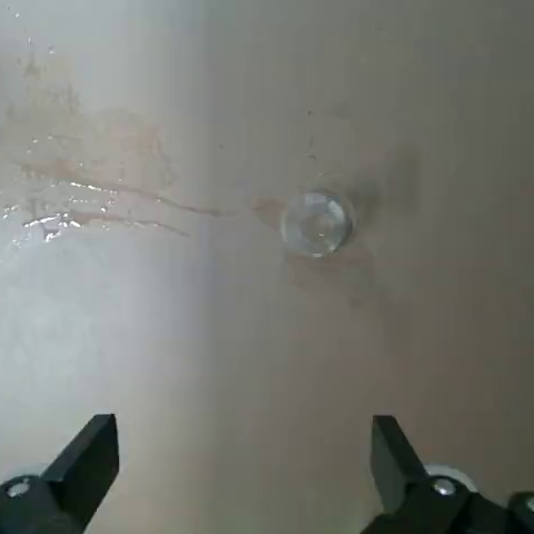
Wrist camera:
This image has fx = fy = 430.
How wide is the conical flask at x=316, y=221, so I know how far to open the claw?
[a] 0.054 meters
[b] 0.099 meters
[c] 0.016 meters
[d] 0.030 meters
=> b
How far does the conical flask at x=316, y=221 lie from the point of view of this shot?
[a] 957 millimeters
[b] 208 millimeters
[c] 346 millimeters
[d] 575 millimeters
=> d
